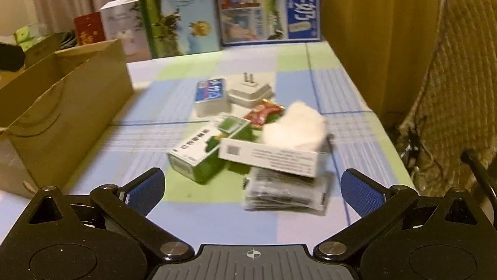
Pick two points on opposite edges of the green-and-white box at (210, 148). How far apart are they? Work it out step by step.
Real span ≈ 12.1 cm
Opposite edges: (179, 172), (248, 120)
Apparent span = √((248 - 179)² + (172 - 120)²) = 86 px
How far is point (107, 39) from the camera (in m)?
0.711
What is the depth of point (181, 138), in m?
0.417
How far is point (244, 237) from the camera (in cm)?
25.2
